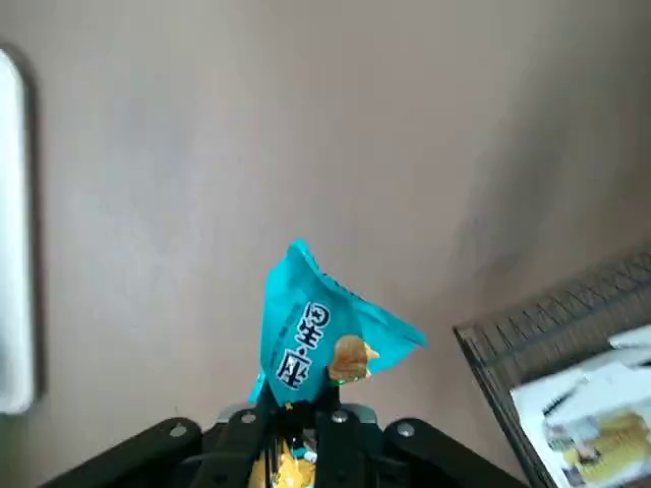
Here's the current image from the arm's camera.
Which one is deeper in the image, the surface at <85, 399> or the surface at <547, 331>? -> The surface at <85, 399>
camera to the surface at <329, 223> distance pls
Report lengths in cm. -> About 35.1 cm
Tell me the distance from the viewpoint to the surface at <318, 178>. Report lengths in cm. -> About 34.2 cm
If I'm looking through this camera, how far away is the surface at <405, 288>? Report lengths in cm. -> About 35.8 cm
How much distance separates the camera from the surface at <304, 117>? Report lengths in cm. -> About 33.1 cm
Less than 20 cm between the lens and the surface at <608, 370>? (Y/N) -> N
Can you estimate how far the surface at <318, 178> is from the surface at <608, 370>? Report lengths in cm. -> About 28.5 cm
